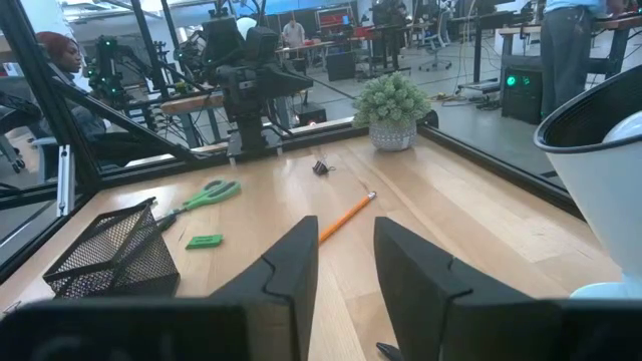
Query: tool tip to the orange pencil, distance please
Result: 30.8 centimetres.
